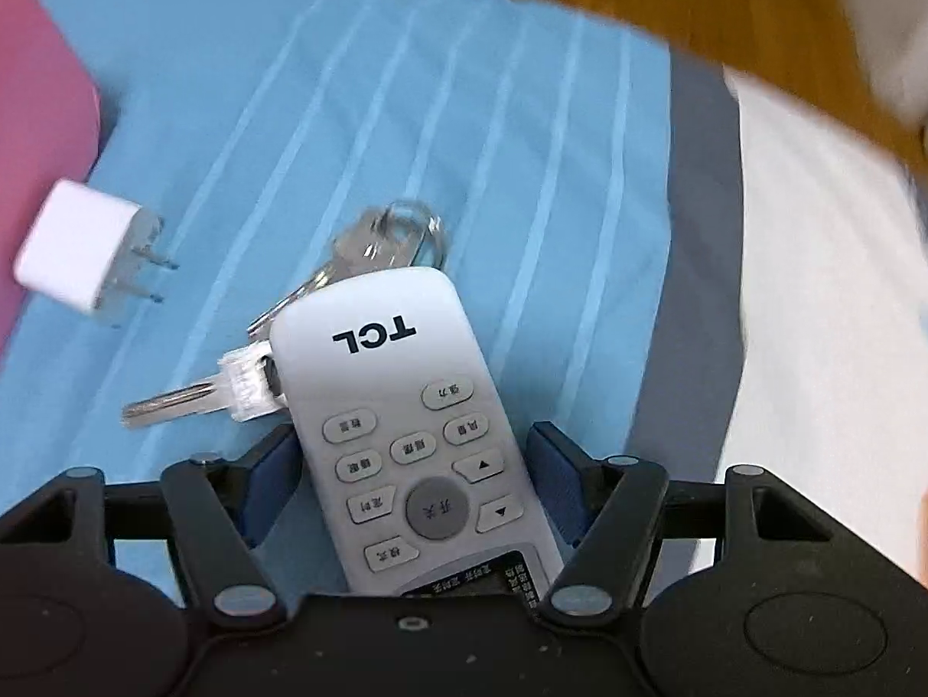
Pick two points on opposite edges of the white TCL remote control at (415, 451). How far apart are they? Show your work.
Physical size ≈ 4.5 cm
Edge pixels: (316, 487), (507, 419)
Apparent size = sqrt((507 - 316)^2 + (487 - 419)^2) = 203 px
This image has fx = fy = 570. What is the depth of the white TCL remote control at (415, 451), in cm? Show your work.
Distance = focal length * physical size / apparent size = 570 * 4.5 / 203 = 12.6 cm
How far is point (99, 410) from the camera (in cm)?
16.0
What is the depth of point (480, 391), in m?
0.127
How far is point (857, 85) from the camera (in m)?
0.782
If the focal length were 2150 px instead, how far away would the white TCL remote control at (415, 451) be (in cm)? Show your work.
Distance = focal length * physical size / apparent size = 2150 * 4.5 / 203 = 47.7 cm
